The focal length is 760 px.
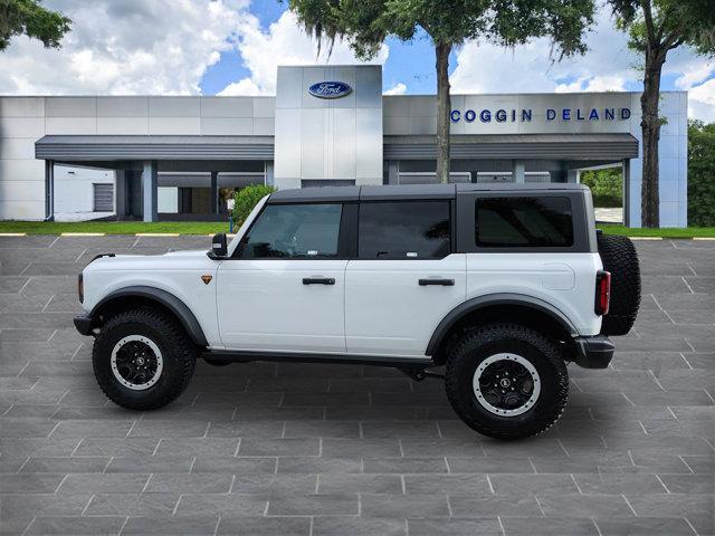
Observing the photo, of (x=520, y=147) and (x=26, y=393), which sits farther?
(x=520, y=147)

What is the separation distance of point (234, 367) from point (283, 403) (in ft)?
4.87

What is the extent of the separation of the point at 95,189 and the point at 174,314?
4940 centimetres

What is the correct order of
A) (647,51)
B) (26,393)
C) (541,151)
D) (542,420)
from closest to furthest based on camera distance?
(542,420) < (26,393) < (647,51) < (541,151)

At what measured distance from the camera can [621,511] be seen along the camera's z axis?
4.61 meters

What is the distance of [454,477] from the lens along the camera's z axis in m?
5.24

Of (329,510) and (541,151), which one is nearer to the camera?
(329,510)

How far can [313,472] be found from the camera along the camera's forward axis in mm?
5320

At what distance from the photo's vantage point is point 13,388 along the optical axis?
7695 millimetres

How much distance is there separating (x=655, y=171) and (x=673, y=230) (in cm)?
604

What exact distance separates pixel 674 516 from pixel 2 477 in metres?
4.40

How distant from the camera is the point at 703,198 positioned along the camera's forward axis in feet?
148

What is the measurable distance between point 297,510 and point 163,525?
792mm

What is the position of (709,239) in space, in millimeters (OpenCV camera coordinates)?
(6628, -536, 14281)

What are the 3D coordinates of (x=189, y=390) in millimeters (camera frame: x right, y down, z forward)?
(-1673, 1217, 7555)

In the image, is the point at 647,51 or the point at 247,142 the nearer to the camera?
the point at 647,51

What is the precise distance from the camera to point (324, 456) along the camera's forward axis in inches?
224

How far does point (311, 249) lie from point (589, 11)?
21425 millimetres

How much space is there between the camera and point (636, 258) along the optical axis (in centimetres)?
652

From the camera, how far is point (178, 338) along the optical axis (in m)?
6.78

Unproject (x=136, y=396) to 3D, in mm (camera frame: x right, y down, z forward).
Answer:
(-1963, 1148, 6758)

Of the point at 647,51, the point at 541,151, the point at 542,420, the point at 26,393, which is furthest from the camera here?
the point at 541,151

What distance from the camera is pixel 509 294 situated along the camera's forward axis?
603cm
